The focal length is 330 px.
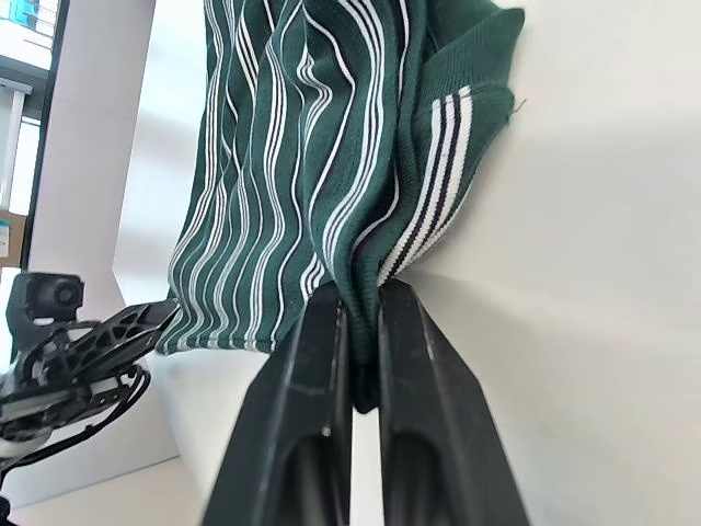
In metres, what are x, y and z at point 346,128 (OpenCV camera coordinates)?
(-0.003, -0.049, 0.111)

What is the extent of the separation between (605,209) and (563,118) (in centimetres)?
2.4

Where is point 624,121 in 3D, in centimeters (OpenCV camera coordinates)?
(5.8, -3.3, 7.1)

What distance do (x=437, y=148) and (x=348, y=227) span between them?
3.1cm

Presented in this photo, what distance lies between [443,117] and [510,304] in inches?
2.01

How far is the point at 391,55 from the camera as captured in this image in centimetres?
9.7

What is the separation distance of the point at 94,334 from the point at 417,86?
25.7 cm

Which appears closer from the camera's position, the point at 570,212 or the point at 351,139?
the point at 570,212

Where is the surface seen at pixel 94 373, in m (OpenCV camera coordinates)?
(-0.178, 0.066, 0.227)

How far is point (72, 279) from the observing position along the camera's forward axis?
25.9cm

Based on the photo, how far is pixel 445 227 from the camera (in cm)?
9.1

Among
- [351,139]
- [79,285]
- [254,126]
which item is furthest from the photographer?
[79,285]

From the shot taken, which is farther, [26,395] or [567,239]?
[26,395]

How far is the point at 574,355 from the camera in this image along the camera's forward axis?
0.247 feet

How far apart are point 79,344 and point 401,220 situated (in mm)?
251

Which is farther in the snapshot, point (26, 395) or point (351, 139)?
point (26, 395)

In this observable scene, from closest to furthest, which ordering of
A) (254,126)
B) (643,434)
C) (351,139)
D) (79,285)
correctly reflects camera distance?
1. (643,434)
2. (351,139)
3. (254,126)
4. (79,285)

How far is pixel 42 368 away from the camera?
22.2 cm

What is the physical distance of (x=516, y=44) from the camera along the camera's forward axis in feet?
0.271

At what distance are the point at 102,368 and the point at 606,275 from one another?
283mm

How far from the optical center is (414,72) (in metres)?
0.091

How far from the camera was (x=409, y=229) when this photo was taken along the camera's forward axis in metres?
0.088

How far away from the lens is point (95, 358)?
0.226m
